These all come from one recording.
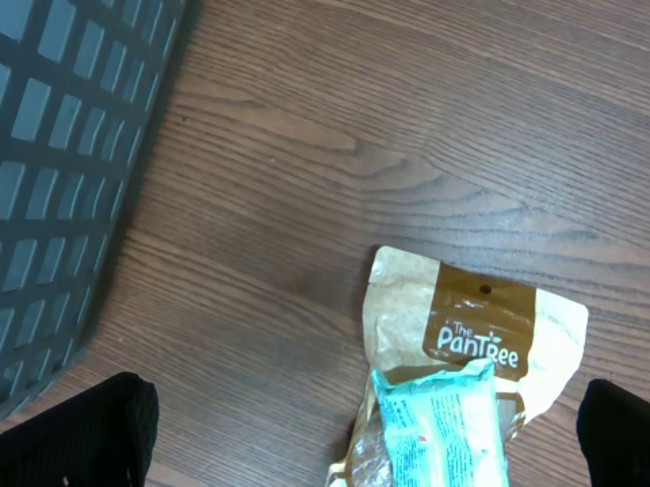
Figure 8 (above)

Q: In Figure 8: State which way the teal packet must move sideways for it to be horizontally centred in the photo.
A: left
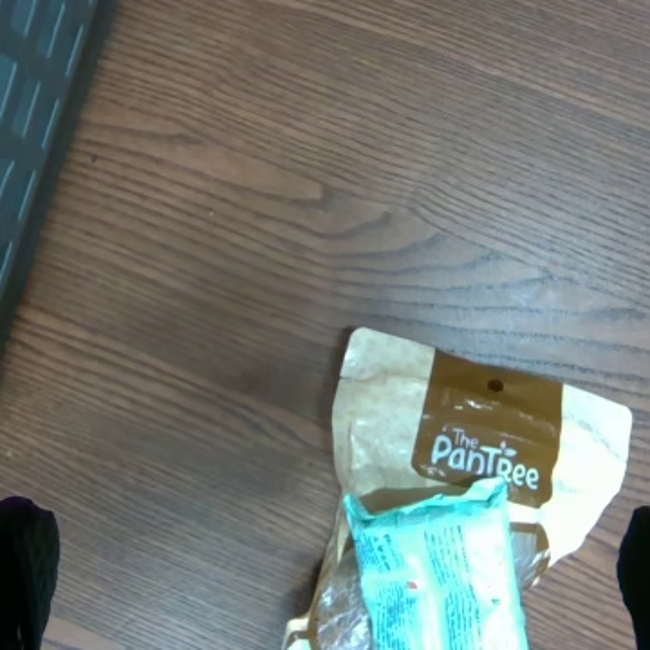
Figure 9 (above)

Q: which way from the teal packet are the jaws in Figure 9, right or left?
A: left
